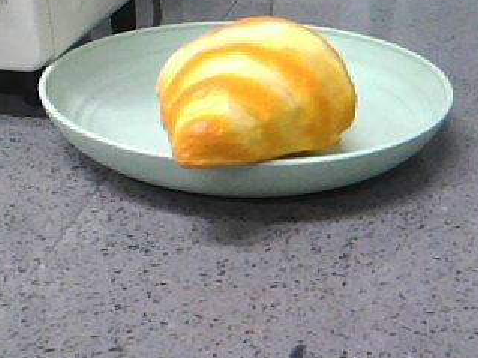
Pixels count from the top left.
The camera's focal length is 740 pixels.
Query: I'm wondering whether the bread at 259,89 is less wide than 4 centimetres.
Result: no
Query: how far is the bread at 259,89 from the plate at 96,92 in real life
(Unit: centimeters)
Result: 14 centimetres
Query: The bread at 259,89 — depth, in centimeters?
Result: 27 centimetres
